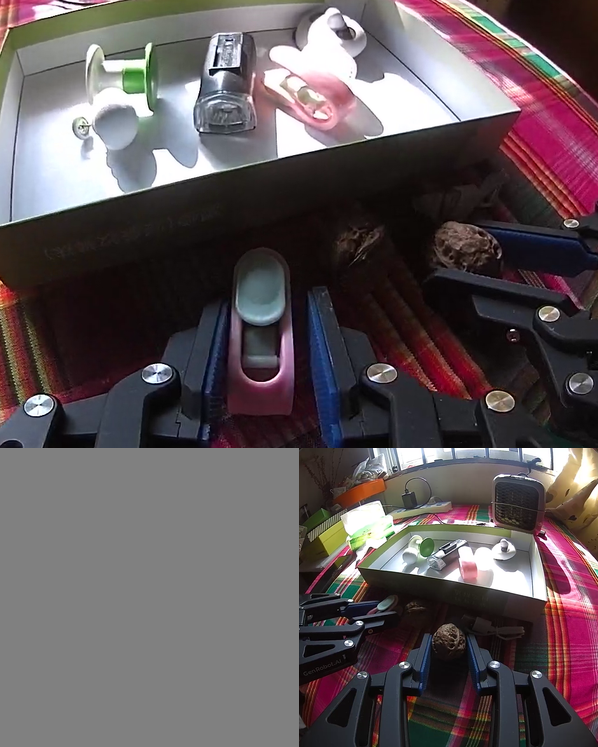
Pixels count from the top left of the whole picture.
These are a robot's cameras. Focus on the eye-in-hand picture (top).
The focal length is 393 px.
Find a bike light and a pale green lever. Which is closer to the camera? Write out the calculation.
Bike light: at (226, 88), depth ≈ 16.5 cm
Pale green lever: at (262, 333), depth ≈ 10.4 cm
Comparison: 10.4 < 16.5
Closer to the camera: pale green lever
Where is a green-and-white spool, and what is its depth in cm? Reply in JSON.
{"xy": [124, 78], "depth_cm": 16.2}
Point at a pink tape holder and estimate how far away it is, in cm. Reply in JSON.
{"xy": [308, 91], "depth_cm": 17.5}
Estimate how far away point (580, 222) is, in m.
0.119
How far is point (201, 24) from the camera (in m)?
0.221
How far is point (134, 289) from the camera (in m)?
0.128
